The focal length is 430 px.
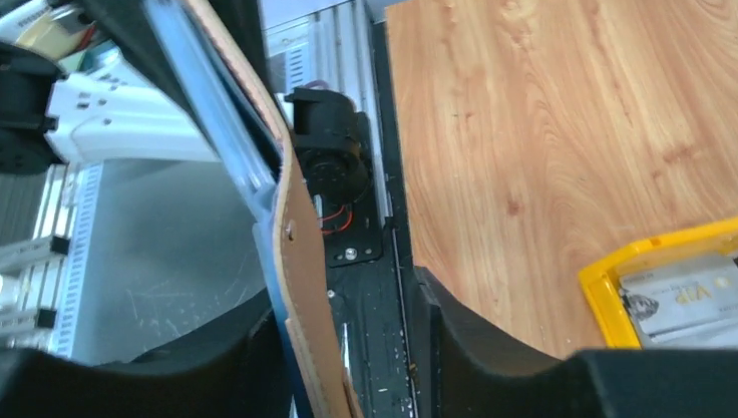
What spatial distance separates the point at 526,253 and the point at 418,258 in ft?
0.371

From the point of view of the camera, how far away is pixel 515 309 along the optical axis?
0.419 meters

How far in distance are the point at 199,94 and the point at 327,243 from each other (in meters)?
0.403

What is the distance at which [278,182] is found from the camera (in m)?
0.104

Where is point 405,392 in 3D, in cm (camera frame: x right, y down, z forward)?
(3.7, 18.4, 42.5)

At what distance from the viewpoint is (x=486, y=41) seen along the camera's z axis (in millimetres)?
548

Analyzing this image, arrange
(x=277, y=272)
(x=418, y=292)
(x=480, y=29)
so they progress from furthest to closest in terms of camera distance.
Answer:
(x=480, y=29), (x=418, y=292), (x=277, y=272)

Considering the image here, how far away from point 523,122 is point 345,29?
30.7cm

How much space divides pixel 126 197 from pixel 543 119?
1.961 ft

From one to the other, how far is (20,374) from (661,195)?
1.617ft

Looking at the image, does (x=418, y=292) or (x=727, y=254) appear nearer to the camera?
(x=418, y=292)

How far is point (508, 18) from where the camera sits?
0.550 metres

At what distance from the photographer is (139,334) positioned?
1.823 ft

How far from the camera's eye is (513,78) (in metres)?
0.516

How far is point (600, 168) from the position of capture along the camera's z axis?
44.2 centimetres

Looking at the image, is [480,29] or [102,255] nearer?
[480,29]

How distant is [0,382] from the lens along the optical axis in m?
0.032

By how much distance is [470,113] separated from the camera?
518 mm

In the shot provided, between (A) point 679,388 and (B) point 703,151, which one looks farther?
(B) point 703,151

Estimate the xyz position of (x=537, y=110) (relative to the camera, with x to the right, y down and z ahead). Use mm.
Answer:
(193, -112, 490)

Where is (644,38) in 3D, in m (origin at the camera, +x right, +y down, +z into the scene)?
(0.310, -0.192, 0.479)

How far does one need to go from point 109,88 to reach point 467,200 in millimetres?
360

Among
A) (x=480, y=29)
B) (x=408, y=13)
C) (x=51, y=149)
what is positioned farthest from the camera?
(x=408, y=13)
